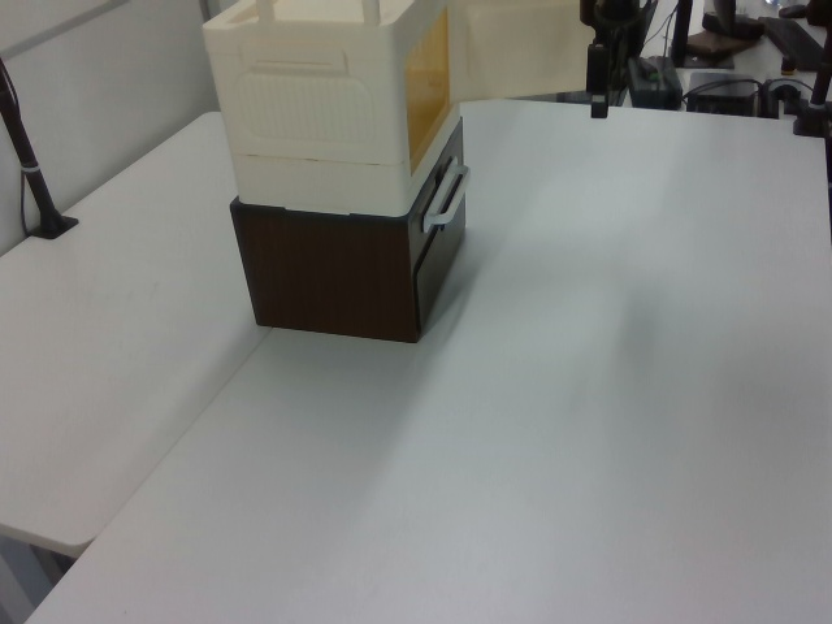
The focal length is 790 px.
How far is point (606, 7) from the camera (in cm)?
98.2
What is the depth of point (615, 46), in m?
1.024
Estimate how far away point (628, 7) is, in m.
0.984
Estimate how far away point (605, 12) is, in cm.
98.6
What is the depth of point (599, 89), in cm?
101.2
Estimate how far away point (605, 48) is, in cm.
98.7
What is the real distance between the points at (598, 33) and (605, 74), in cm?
5.5
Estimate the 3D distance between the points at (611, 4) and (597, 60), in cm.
6.7
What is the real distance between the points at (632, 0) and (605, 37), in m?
0.052
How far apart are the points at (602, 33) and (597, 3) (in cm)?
3.7
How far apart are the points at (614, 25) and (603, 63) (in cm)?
4.9
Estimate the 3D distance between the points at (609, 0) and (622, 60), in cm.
13.2
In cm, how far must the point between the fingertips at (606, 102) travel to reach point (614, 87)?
4.3
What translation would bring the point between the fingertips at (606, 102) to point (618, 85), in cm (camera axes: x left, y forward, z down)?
-2.2, 2.3, -3.0
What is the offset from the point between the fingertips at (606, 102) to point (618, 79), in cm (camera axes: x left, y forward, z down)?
-2.1, 1.9, -3.6
